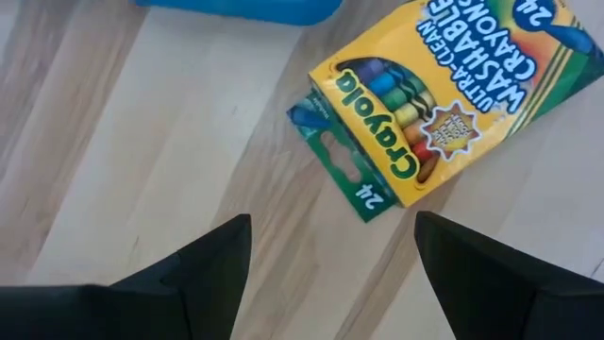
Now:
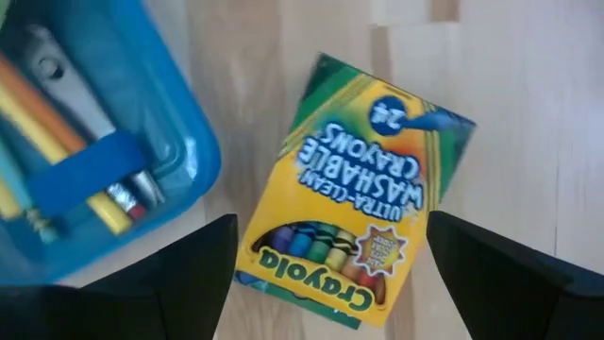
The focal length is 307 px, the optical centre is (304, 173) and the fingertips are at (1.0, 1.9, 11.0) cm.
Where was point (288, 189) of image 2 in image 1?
[402, 29]
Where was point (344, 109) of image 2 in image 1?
out of view
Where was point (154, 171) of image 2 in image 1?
out of view
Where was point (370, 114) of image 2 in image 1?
[518, 0]
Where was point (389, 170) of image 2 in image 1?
[504, 61]
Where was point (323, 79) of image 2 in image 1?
out of view
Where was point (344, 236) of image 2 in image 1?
[426, 98]
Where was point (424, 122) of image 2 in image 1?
[565, 34]
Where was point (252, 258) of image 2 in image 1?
[331, 74]
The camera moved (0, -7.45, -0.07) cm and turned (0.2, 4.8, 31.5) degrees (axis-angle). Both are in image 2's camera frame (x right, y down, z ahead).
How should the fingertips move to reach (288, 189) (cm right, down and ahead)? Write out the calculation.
In image 1: (402, 29)
Lens distortion: small
With the camera's turn undone = (402, 29) rotated by (-0.2, -4.8, -31.5) degrees = (288, 9)
Shift in y = 9 − 189 = -180 px
Pixels from centre = 9 − 173 = -164 px
Depth = (focal length × move down − pixels from centre × move ahead) ÷ shift = (307 × (-7.45) − (-164) × (-0.07)) ÷ (-180) = (-2287.15 − 11.48) ÷ (-180) = -2298.63 ÷ (-180) = 12.8 cm
Right of the camera = (x − centre x) × depth ÷ focal length = (288 − 304) × 12.8 ÷ 307 = -0.7 cm
Down from the camera = (y − centre y) × depth ÷ focal length = (189 − 173) × 12.8 ÷ 307 = 0.7 cm
Offset = (right, down, depth) − fingertips = (-0.7, 0.7, 12.8) − (1.0, 1.9, 11.0) = (-1.7, -1.2, 1.8) cm
Between the fingers? no
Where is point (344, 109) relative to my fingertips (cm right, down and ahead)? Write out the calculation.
In image 1: out of view, so can't triangulate
Depth ≈ 12.6 cm
Right of the camera = (x − centre x) × depth ÷ focal length = (344 − 304) × 12.6 ÷ 307 = 1.6 cm
Down from the camera = (y − centre y) × depth ÷ focal length = (109 − 173) × 12.6 ÷ 307 = -2.6 cm
Offset = (right, down, depth) − fingertips = (1.6, -2.6, 12.6) − (1.0, 1.9, 11.0) = (0.6, -4.5, 1.6) cm
Between the fingers? no
